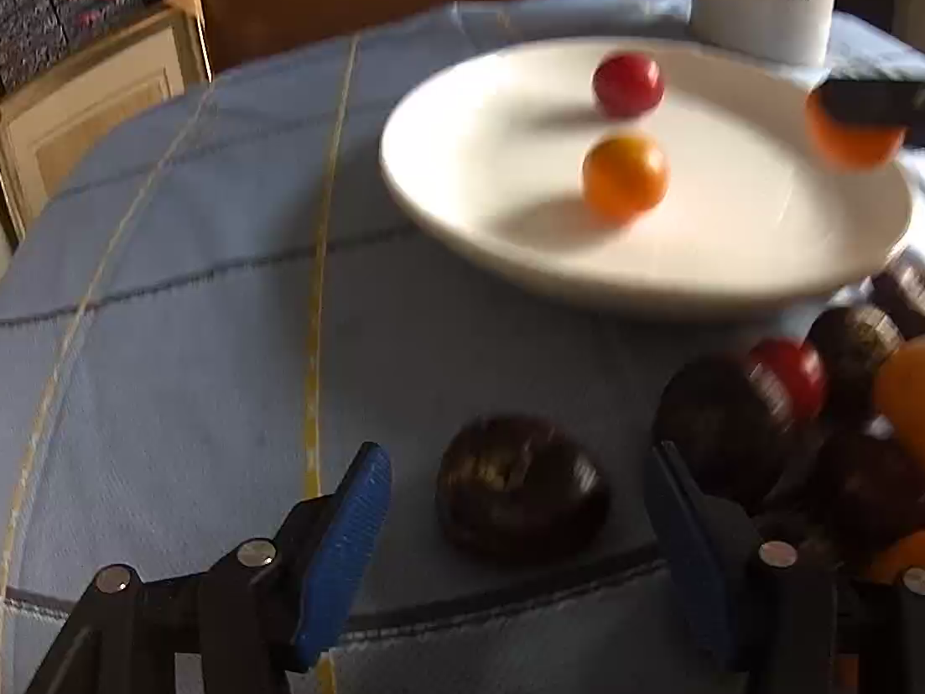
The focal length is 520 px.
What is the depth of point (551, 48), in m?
0.30
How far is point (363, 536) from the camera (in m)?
0.10
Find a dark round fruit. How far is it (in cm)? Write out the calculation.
Position in the image: (522, 488)
Edge pixels: (436, 489), (610, 489)
Apparent span = 610 − 436 = 174 px
True span ≈ 4.5 cm
Distance = focal length × true span ÷ apparent span = 520 × 4.5 ÷ 174 = 13.4 cm
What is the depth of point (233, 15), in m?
0.83
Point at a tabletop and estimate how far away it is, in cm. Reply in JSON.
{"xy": [189, 361], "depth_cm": 18.6}
